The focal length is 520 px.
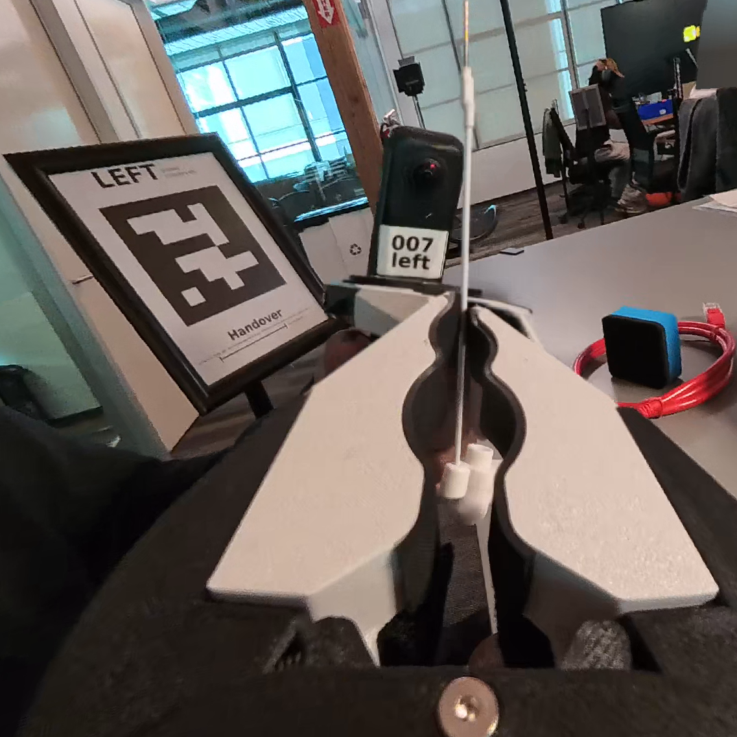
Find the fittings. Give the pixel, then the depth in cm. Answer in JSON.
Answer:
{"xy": [460, 478], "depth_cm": 13.7}

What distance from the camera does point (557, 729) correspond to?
0.048 metres

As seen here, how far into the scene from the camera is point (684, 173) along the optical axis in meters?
2.137

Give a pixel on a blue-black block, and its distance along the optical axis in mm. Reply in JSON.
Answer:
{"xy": [642, 349], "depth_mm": 331}

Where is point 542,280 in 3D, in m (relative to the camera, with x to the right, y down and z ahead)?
(0.231, -0.115, 0.637)

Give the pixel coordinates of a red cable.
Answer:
[688, 376]

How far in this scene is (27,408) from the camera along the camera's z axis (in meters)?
2.729

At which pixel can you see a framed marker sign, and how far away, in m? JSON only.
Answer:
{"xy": [183, 261], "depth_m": 0.643}

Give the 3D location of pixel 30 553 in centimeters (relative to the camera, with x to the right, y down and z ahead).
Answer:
(-16.7, 9.5, 31.6)

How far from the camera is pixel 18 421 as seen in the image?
0.370 m

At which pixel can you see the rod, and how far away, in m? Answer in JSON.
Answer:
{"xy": [463, 269], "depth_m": 0.158}

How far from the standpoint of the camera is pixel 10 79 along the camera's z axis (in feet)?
8.307

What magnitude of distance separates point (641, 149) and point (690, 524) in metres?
4.020

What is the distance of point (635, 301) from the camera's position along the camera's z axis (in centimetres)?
47.8

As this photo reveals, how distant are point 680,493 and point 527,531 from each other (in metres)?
0.025

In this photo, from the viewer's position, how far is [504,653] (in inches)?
8.28

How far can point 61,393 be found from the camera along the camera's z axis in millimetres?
2668
